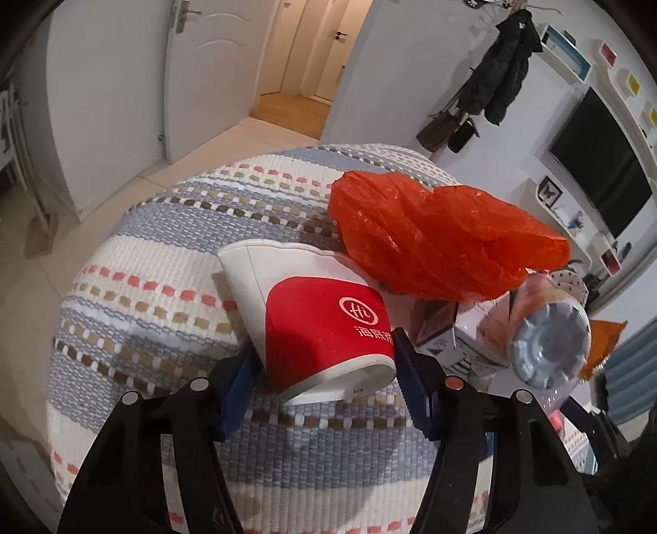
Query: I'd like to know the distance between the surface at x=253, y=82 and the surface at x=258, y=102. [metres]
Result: 0.58 meters
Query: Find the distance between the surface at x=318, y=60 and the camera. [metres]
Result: 2.33 meters
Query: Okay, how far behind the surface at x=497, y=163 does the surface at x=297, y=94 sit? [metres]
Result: 1.36 meters
